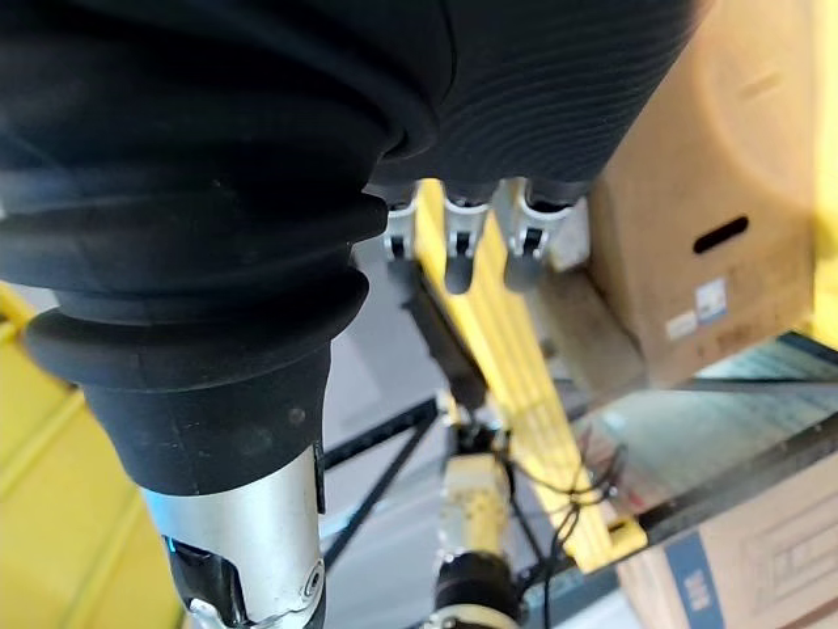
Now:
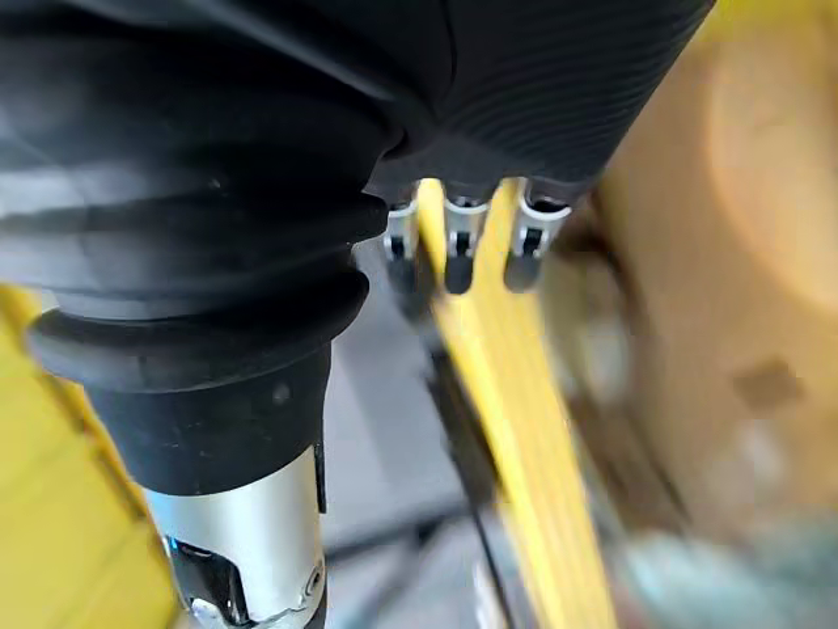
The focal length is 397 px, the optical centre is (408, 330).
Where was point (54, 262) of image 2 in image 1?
on the gripper
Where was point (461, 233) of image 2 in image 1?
on the gripper
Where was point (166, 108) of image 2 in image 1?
on the gripper
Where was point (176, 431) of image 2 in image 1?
on the gripper
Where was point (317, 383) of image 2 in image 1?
on the gripper
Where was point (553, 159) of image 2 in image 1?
on the gripper
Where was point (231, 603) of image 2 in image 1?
on the gripper
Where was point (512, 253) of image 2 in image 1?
on the gripper
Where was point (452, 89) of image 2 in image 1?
on the gripper
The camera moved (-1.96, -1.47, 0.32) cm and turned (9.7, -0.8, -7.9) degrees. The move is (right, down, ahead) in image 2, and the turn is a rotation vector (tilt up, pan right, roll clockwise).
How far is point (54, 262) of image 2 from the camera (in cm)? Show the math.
In image 1: it moves with the camera, so can't triangulate
Estimated depth: about 4.7 cm
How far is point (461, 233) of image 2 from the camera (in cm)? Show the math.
In image 1: it moves with the camera, so can't triangulate
Estimated depth: about 15.6 cm
